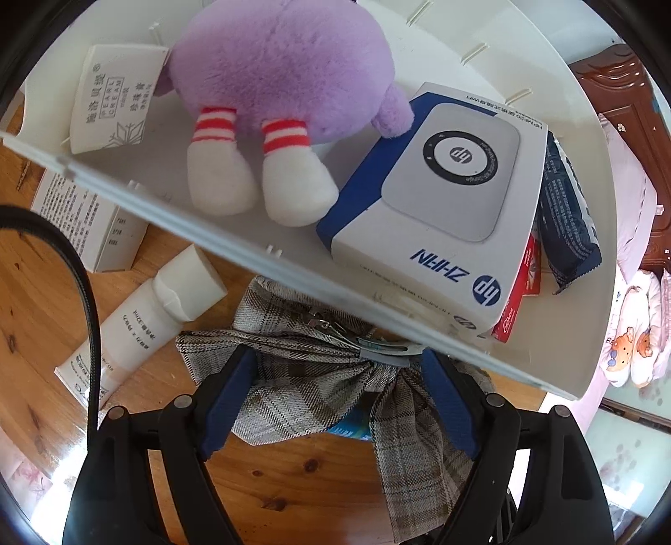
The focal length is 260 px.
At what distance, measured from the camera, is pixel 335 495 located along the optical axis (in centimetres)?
13.1

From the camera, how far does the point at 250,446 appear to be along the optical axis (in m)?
0.114

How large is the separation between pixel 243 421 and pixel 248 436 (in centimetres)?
1.1

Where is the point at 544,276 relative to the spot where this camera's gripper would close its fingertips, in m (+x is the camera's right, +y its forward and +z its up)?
(0.172, 0.030, 0.038)

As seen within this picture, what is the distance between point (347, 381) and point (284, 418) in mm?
35

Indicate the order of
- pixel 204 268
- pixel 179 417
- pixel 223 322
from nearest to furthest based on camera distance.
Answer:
pixel 179 417, pixel 204 268, pixel 223 322

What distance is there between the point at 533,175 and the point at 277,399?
15.3cm

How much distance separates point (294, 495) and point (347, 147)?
0.218 m

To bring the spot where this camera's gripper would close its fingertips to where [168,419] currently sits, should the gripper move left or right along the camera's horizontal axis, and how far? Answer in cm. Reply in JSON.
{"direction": "left", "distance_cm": 5.1}

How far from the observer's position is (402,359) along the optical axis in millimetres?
118

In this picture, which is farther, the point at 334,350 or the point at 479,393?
the point at 334,350

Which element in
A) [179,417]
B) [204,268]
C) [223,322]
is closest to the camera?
[179,417]

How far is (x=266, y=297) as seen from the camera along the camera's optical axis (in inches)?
4.45

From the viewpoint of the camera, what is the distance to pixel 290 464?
12.1 centimetres

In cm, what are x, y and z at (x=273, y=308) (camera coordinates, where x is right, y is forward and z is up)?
(-2.8, 11.3, -1.3)

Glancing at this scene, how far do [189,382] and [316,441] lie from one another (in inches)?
3.05

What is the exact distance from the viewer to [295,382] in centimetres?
11.2

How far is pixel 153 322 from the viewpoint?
87 mm

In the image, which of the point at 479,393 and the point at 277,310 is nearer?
the point at 479,393

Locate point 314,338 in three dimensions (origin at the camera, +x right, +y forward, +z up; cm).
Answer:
(-0.9, 11.5, -2.7)

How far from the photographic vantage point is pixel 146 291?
3.41 inches

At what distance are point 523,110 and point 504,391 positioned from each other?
26.7 centimetres

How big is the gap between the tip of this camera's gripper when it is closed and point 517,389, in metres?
0.199

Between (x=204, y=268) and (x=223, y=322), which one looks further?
(x=223, y=322)

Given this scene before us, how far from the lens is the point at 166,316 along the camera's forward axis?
89mm

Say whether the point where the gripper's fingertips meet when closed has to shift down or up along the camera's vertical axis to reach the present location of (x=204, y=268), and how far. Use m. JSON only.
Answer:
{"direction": "up", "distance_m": 0.039}

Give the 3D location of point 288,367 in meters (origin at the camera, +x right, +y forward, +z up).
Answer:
(-0.022, 0.114, -0.041)
